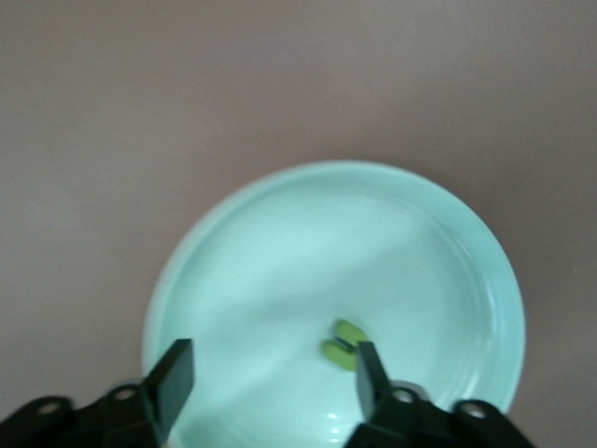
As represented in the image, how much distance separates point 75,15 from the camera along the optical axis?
182 mm

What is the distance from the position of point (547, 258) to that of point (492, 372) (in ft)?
0.25

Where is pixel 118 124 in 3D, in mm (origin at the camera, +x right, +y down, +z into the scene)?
(-96, -53, 189)

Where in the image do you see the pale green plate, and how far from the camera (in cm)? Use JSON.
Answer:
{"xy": [448, 252], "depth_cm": 20.2}

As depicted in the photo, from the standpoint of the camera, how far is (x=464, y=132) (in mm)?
205

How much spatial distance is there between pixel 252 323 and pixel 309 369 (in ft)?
0.14

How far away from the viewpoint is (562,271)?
22.1 centimetres

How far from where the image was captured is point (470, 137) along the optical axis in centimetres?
20.6

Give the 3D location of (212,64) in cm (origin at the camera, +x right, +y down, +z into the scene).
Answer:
(-4.7, -8.5, 19.0)

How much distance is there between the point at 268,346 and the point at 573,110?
0.22 m

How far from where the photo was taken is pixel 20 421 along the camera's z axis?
0.325 ft

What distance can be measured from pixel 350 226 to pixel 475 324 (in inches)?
3.67

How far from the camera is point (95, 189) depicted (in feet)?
0.63

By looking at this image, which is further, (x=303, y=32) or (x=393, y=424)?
(x=303, y=32)

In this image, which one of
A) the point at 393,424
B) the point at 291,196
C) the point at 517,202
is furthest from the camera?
the point at 517,202

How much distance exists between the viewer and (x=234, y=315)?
199mm

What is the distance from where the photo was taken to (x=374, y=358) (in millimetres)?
135

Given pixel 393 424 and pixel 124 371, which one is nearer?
pixel 393 424
